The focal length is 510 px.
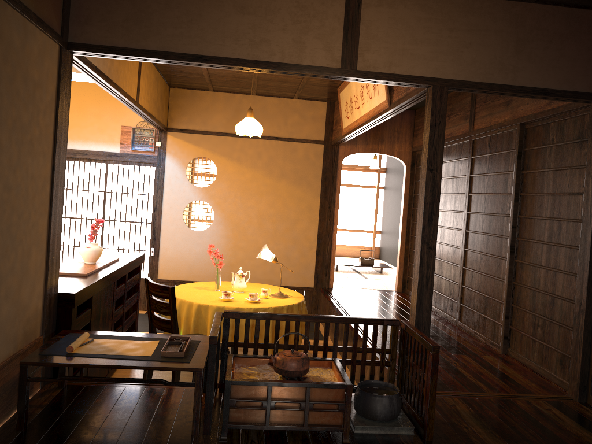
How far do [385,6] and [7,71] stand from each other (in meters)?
2.18

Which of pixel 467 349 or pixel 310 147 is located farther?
pixel 310 147

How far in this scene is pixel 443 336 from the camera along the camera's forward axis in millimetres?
4907

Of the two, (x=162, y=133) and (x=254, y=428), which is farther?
(x=162, y=133)

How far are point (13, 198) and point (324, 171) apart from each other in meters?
4.98

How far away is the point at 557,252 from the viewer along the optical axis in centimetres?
387

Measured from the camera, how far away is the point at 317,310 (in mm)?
7167

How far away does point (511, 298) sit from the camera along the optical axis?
4439 millimetres

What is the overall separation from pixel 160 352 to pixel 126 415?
37 cm

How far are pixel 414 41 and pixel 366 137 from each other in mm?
3938

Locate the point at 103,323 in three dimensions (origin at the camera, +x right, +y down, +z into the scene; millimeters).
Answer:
(-1496, 902, 3977)

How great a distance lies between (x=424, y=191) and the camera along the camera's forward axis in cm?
329

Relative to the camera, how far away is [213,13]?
313cm

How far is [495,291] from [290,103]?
3.76 metres

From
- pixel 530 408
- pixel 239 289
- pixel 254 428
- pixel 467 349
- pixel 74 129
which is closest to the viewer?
pixel 254 428

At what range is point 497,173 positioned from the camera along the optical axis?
475 cm

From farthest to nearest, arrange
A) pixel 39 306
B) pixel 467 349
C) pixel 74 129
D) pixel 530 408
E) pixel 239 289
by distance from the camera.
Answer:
pixel 74 129 > pixel 239 289 > pixel 467 349 > pixel 530 408 > pixel 39 306

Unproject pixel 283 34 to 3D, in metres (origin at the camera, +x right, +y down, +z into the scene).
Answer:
(-0.08, -1.07, 3.18)

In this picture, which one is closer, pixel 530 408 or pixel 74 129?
pixel 530 408

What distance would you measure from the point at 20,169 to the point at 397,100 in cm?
271

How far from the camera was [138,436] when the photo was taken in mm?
2506

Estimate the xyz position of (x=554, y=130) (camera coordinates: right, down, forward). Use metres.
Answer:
(2.02, -0.60, 4.02)

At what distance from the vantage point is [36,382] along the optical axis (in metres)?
2.93
